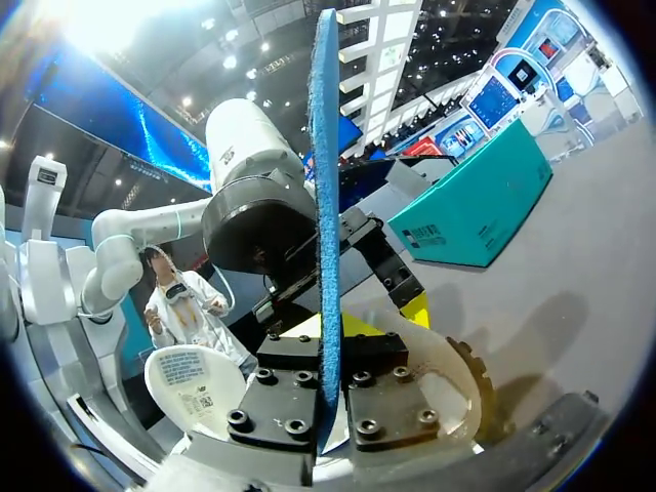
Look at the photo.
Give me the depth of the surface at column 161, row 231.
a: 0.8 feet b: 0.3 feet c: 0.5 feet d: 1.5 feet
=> d
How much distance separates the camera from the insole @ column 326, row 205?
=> 0.2 feet
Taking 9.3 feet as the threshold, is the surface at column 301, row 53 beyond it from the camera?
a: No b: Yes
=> b
